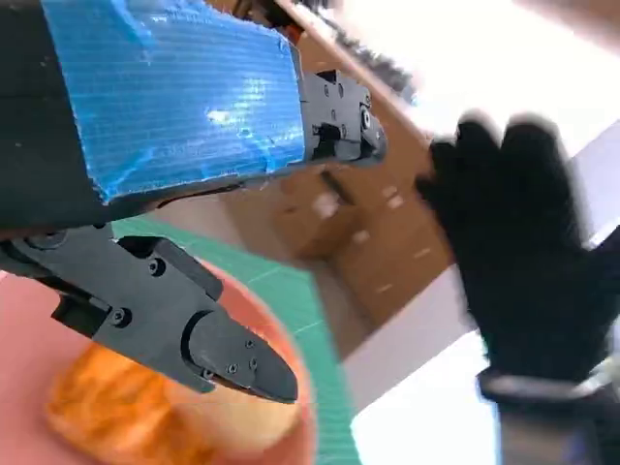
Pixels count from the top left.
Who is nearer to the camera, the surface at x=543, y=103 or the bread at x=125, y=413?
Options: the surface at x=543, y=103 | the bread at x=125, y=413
the bread at x=125, y=413

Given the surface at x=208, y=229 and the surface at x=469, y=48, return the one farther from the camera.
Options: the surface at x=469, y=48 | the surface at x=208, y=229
the surface at x=469, y=48

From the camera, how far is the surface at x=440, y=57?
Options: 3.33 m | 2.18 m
2.18 m

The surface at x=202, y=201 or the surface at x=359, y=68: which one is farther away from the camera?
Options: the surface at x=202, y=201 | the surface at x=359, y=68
the surface at x=359, y=68

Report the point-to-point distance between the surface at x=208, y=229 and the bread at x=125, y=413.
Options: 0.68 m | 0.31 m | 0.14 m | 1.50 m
1.50 m

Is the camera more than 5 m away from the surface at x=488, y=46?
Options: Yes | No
No

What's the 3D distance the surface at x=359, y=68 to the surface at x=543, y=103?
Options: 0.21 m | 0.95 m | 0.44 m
0.95 m

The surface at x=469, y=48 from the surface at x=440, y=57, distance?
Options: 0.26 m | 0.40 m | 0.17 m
0.17 m

